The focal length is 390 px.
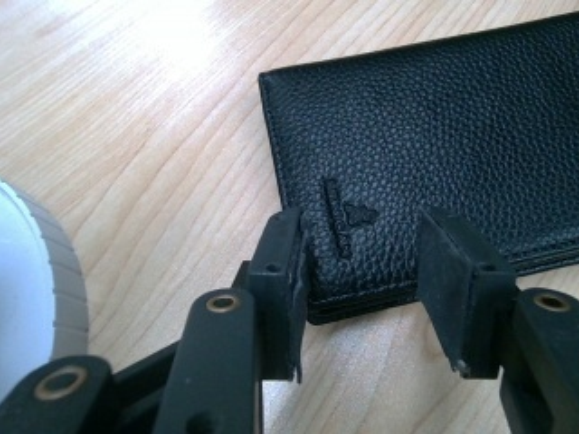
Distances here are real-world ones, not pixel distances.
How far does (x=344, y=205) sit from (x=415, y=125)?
0.121 feet

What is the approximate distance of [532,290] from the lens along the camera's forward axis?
6.8 cm

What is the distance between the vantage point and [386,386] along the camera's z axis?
0.366ft

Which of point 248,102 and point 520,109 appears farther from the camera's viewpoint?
point 248,102

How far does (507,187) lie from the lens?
0.103 meters

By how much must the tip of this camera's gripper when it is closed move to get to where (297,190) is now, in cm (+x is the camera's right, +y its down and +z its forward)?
(-1.7, -1.5, 0.1)

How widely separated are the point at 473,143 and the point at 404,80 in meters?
0.034

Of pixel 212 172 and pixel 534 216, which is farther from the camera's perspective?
pixel 212 172

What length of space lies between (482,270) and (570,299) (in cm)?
1.6

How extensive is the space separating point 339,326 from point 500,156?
0.069 metres

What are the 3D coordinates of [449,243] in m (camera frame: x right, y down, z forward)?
(0.034, 0.006, 0.080)

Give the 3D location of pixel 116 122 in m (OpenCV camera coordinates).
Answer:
(-0.070, -0.039, 0.168)

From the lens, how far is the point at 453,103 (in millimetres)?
122

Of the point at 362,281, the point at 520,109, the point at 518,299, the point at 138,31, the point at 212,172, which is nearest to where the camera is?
the point at 518,299

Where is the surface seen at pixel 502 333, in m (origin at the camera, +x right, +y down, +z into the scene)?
(0.041, 0.022, 0.071)

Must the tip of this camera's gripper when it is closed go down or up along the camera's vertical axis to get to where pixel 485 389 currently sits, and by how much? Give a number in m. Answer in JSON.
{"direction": "down", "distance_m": 0.042}

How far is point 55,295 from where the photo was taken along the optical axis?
0.400ft

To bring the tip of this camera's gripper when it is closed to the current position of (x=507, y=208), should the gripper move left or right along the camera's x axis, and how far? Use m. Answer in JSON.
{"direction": "right", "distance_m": 0.038}

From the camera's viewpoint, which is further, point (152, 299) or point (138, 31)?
point (138, 31)

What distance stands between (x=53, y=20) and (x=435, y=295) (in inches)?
8.60

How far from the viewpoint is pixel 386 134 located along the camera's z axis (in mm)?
120

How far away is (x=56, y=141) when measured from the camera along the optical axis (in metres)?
0.167

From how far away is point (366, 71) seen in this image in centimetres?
13.6

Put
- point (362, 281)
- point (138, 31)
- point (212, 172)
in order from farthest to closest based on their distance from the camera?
point (138, 31)
point (212, 172)
point (362, 281)

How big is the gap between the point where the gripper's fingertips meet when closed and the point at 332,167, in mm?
24

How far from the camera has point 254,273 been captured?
7.5cm

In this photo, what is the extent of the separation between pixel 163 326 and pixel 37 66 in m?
0.141
